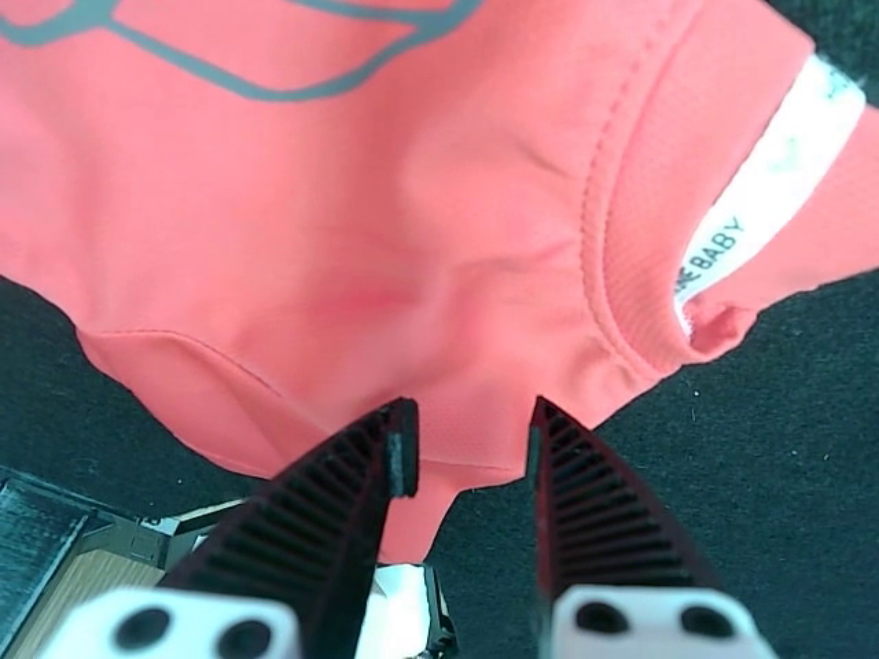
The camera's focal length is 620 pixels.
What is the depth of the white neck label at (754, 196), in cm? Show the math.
True span ≈ 1.3 cm
Endpoints: (730, 180), (790, 219)
Span in the image = sqrt((790 - 730)^2 + (219 - 180)^2) = 72 px
Distance from the camera = focal length * true span / span in the image = 620 * 1.3 / 72 = 11.2 cm
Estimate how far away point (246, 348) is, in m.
0.160
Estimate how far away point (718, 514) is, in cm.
21.7
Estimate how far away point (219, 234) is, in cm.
14.6
